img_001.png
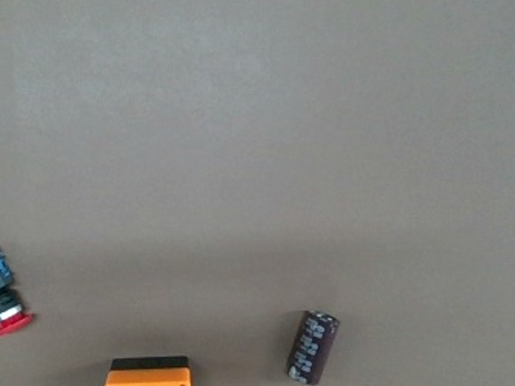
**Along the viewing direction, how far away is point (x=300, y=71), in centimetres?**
52.8 centimetres

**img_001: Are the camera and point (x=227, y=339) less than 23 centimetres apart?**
no

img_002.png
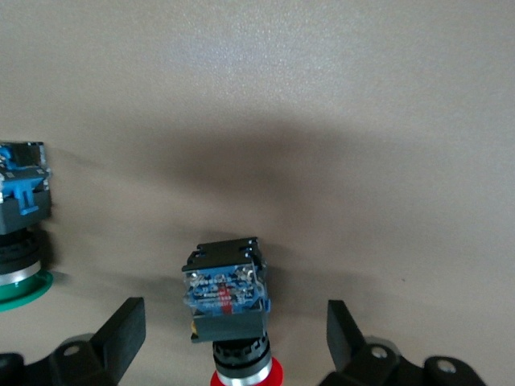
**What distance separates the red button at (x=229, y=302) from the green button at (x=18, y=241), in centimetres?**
10.5 centimetres

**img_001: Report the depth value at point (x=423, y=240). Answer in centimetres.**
55.6 centimetres

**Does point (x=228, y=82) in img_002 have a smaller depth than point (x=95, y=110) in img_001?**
yes

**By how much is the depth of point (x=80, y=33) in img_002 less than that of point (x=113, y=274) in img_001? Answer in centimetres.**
38.3 centimetres

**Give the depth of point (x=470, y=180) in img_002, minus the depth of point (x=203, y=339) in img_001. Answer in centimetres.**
-38.9 centimetres

